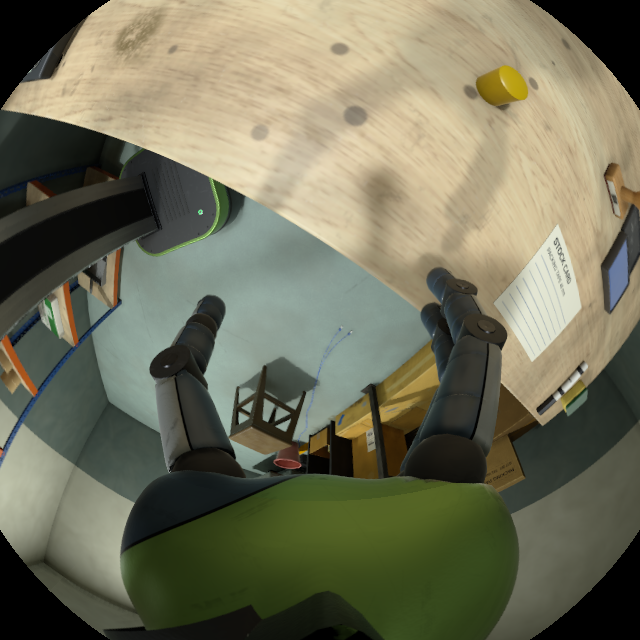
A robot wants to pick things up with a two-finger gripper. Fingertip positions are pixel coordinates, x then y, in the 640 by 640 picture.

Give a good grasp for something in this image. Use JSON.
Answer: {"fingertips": [[474, 60], [511, 118]]}

